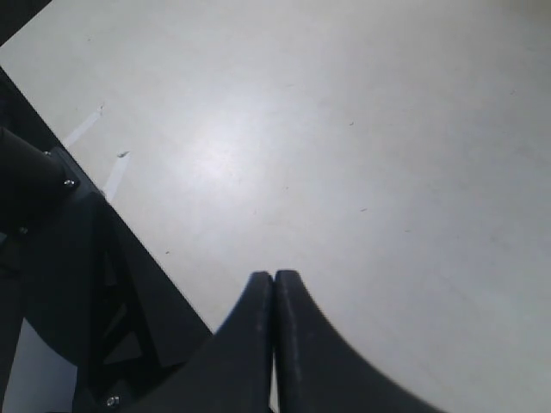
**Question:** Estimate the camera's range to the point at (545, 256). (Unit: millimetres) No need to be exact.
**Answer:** about 300 millimetres

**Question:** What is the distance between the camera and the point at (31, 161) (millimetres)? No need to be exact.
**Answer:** about 450 millimetres

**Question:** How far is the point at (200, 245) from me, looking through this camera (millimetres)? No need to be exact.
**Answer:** about 417 millimetres

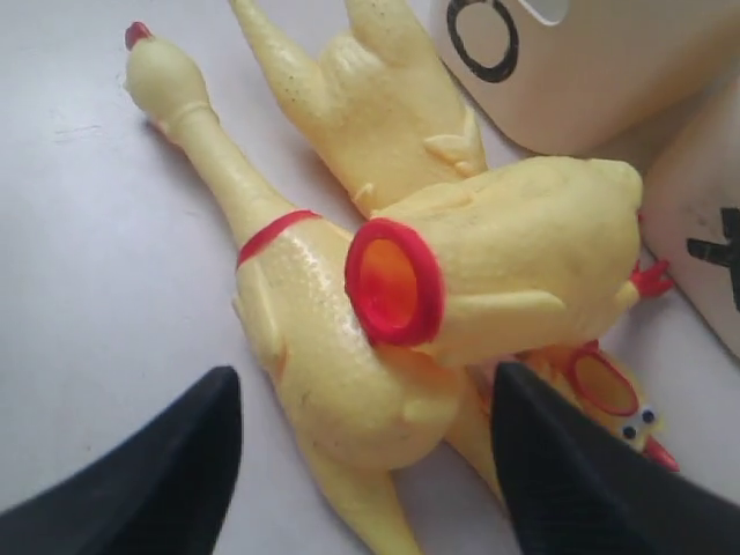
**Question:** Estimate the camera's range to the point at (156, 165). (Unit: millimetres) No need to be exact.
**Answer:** about 343 millimetres

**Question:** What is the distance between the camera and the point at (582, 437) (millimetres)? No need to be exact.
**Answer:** about 85 millimetres

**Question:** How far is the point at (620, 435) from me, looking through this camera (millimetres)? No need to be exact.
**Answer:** about 268 millimetres

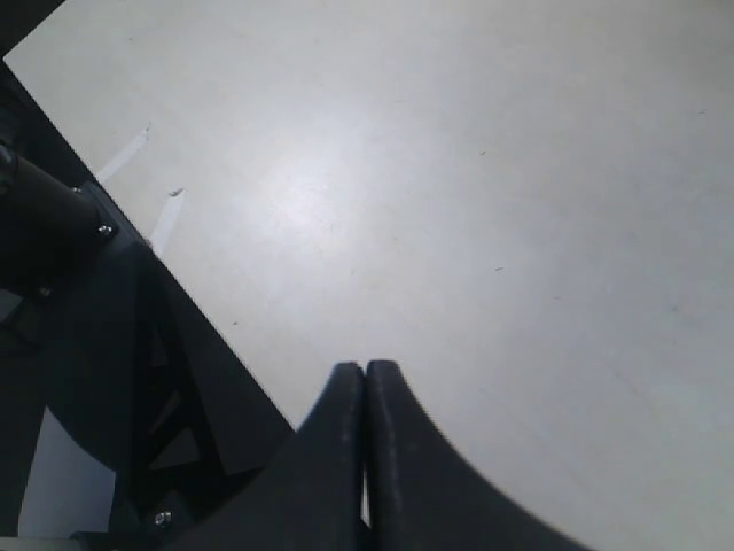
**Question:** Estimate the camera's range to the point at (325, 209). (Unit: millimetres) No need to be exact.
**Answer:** about 447 millimetres

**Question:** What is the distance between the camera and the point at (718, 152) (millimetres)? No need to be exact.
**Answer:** about 347 millimetres

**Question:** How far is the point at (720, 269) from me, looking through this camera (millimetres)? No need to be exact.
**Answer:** about 315 millimetres

